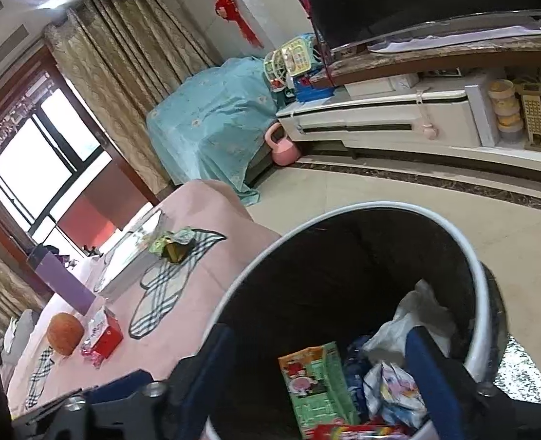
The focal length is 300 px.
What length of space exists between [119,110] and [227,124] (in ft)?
3.937

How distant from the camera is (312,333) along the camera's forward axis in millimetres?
268

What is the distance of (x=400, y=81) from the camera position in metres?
0.920

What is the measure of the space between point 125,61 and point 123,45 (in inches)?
6.10

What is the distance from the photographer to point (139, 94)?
2217 mm

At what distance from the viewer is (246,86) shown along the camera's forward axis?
1664 millimetres

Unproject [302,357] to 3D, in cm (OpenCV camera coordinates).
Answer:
(2.6, 12.2, 24.5)

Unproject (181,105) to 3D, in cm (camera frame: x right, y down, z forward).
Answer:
(-65.4, -81.5, 197.8)

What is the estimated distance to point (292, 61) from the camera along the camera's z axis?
1.411 meters

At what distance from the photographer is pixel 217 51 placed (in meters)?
2.371

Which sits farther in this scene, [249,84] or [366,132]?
[249,84]

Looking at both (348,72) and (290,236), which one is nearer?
(290,236)

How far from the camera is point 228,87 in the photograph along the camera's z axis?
1.721 m

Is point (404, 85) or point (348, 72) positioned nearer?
point (404, 85)

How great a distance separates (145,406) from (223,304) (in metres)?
0.177

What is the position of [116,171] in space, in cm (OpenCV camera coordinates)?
(-207.2, -68.2, 361.2)

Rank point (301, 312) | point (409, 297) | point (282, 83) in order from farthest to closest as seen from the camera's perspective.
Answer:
point (282, 83) > point (301, 312) > point (409, 297)

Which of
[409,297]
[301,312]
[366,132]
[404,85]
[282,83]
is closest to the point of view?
[409,297]

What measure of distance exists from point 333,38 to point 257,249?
119.1 centimetres

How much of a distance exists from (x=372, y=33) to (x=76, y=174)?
151.96 inches

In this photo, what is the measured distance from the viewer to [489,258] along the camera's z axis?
23.94 inches

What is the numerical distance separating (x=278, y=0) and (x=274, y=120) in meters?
0.765

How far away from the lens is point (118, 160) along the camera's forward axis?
8.068 ft
